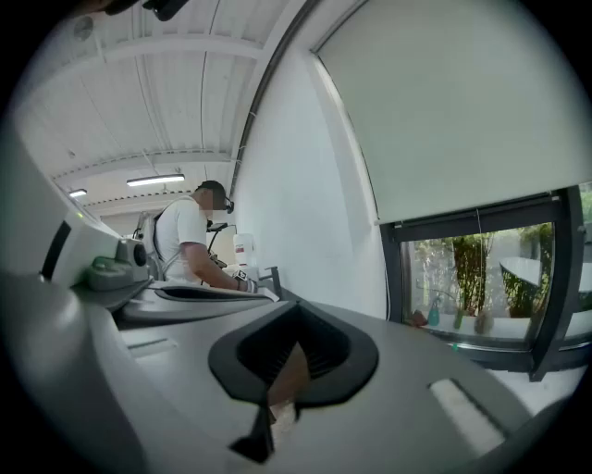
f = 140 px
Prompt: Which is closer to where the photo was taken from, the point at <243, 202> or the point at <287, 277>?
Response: The point at <287, 277>

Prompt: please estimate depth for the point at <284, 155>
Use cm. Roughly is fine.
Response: 82 cm

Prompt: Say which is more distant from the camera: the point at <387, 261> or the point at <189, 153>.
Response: The point at <189, 153>

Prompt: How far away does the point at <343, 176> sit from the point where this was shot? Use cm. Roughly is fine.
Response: 48 cm

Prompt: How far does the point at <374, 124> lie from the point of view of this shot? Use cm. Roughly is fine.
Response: 45 cm

